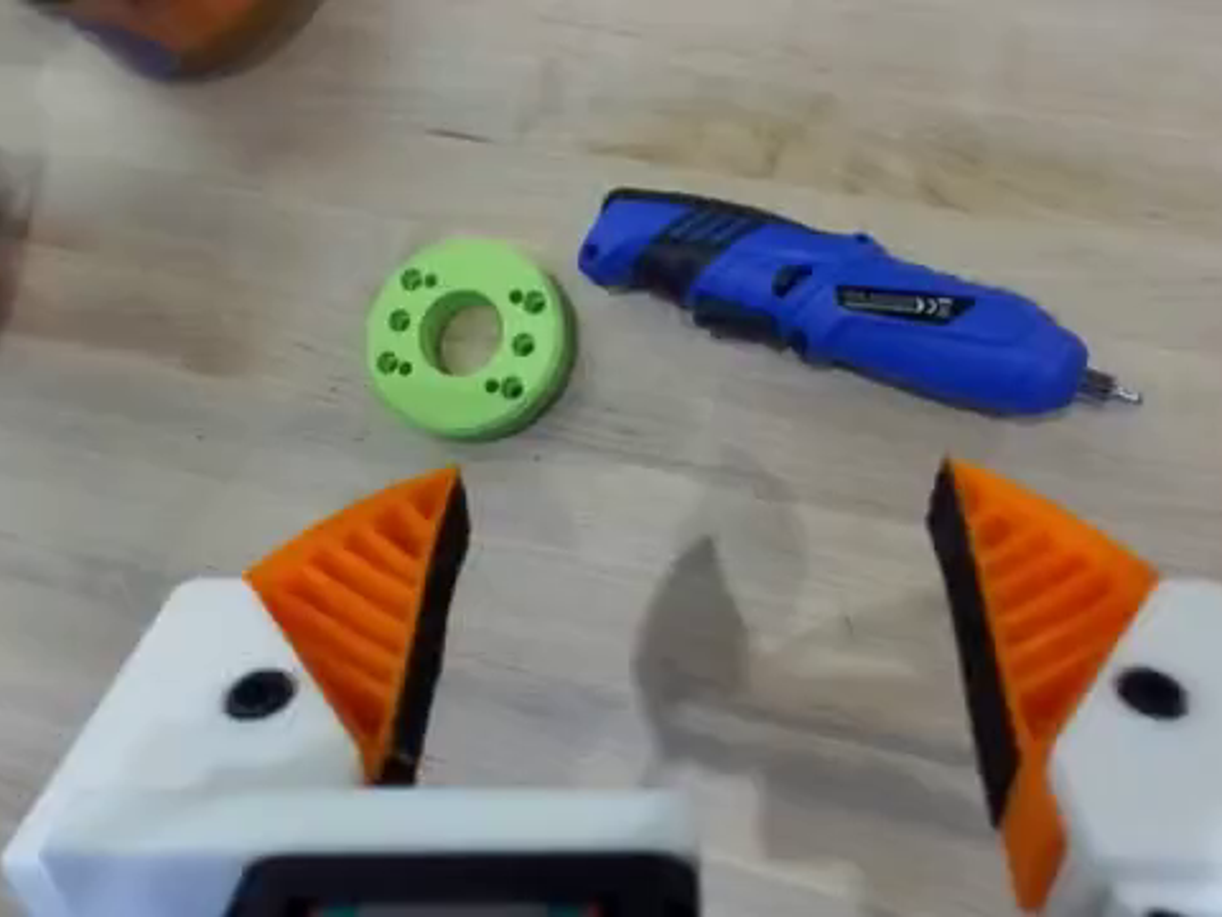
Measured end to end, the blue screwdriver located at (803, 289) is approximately 21.9 centimeters.
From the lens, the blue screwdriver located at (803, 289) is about 36.2 centimeters away.
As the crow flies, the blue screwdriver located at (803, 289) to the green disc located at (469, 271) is 14.6 centimeters.
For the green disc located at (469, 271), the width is 8.5 centimeters.
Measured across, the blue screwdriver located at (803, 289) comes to 4.8 centimeters.
